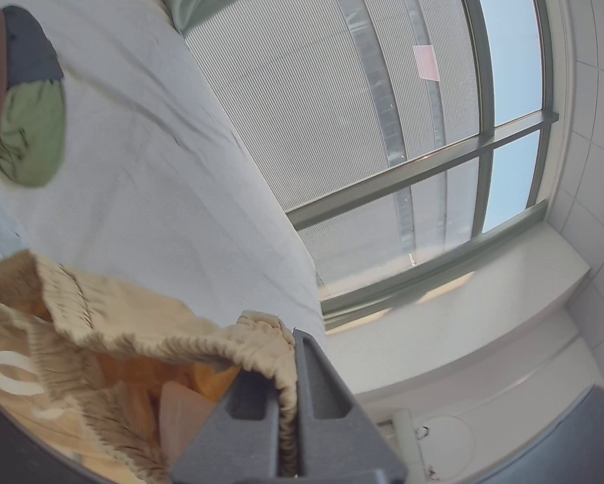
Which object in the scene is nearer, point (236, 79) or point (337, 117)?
point (236, 79)

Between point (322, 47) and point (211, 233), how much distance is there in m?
1.095

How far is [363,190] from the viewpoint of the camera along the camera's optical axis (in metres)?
1.458

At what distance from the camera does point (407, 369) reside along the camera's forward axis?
165.1cm

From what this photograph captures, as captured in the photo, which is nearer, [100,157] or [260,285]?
[100,157]

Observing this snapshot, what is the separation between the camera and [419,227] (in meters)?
1.768

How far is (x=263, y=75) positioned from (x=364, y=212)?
3.588 ft

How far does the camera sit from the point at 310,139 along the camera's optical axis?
4.106 ft

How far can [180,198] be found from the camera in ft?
1.428

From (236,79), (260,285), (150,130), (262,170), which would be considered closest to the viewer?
(150,130)

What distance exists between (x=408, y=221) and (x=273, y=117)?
1.284m

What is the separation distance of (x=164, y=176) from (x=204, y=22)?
35.34 inches

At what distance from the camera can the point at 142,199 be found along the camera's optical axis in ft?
1.062

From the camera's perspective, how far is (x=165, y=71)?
0.471 meters

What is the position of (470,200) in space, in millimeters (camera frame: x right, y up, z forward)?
(1498, 331, 1691)

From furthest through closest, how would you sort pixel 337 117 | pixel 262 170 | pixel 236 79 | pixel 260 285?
pixel 262 170
pixel 337 117
pixel 236 79
pixel 260 285

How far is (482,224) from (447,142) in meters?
1.051

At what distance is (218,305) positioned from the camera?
0.446m

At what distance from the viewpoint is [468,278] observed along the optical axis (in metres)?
1.866

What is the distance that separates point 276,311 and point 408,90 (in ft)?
4.622

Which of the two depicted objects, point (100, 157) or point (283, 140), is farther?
point (283, 140)

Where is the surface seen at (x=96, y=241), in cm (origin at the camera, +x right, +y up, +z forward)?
(-26.8, -0.6, 22.2)

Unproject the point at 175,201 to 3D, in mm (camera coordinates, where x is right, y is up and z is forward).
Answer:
(-263, 81, 414)
